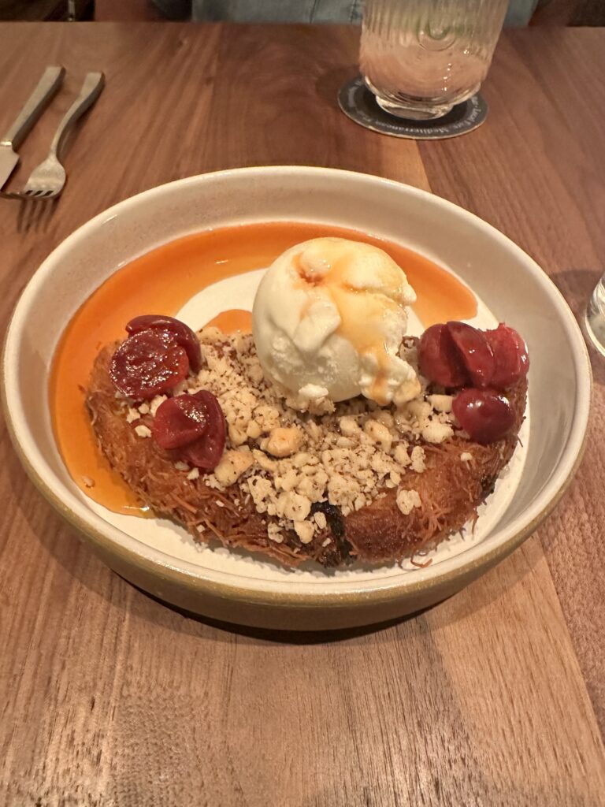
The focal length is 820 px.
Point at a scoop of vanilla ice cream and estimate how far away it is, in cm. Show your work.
Location: (335, 324)
Edges: (290, 249), (383, 404)
Apparent span = sqrt((383 - 290)^2 + (404 - 249)^2) = 181 px
Actual span ≈ 6.4 cm
Depth = focal length * actual span / apparent span = 820 * 6.4 / 181 = 29.0 cm
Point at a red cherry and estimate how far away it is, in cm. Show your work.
Location: (209, 438)
Edges: (202, 469), (211, 393)
Apparent span = sqrt((211 - 202)^2 + (469 - 393)^2) = 77 px
Actual span ≈ 2.7 cm
Depth = focal length * actual span / apparent span = 820 * 2.7 / 77 = 28.8 cm
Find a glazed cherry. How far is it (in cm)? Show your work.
Location: (191, 429)
Edges: (168, 399), (219, 462)
Apparent span = sqrt((219 - 168)^2 + (462 - 399)^2) = 81 px
Actual span ≈ 2.8 cm
Depth = focal length * actual span / apparent span = 820 * 2.8 / 81 = 28.3 cm
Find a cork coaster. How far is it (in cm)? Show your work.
Location: (402, 126)
Edges: (339, 106), (480, 124)
Apparent span = sqrt((480 - 339)^2 + (124 - 106)^2) = 142 px
Actual span ≈ 8.5 cm
Depth = focal length * actual span / apparent span = 820 * 8.5 / 142 = 49.1 cm
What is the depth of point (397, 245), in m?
0.38
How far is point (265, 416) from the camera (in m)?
0.30
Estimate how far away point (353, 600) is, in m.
0.24
